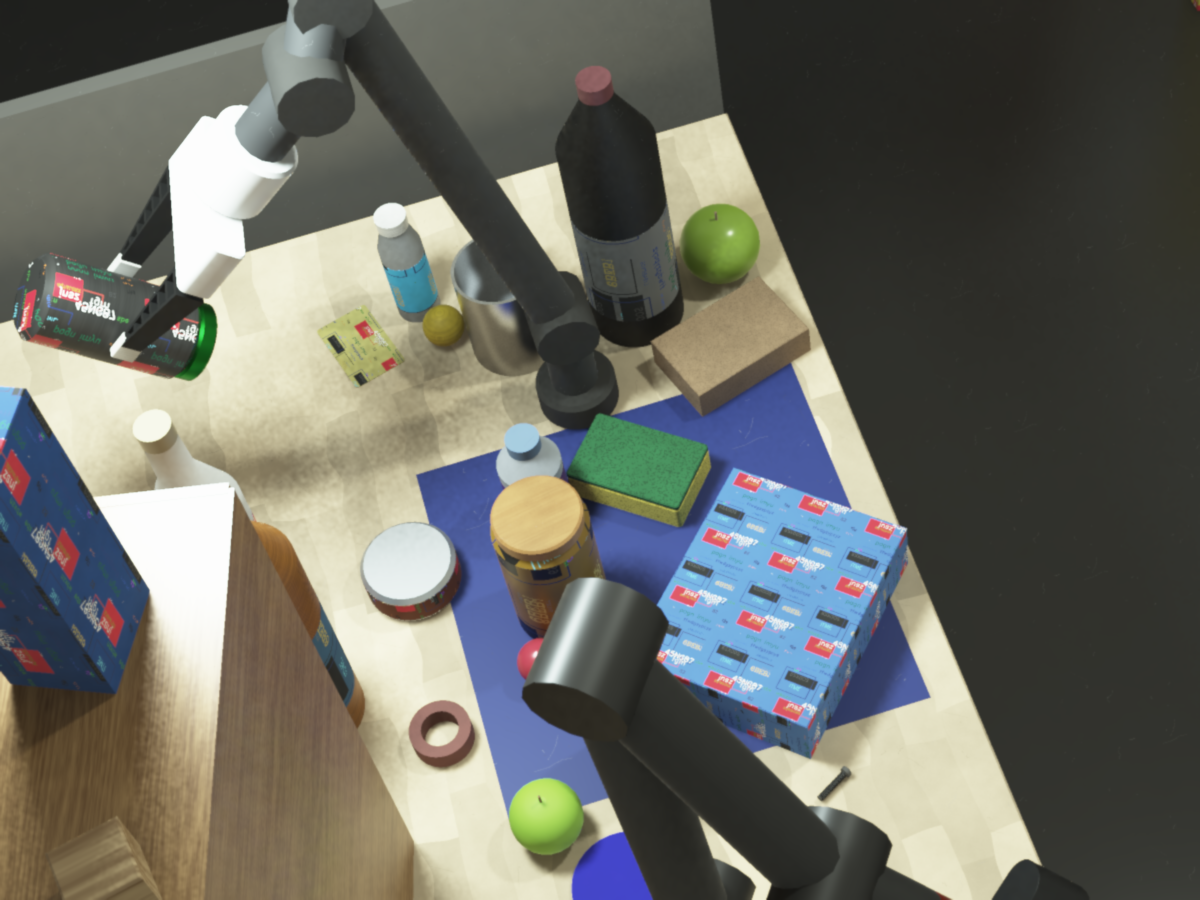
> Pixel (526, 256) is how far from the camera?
~5.6 feet.
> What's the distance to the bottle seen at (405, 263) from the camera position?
~6.3 feet.
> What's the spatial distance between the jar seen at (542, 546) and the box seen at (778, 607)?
~0.7 feet.
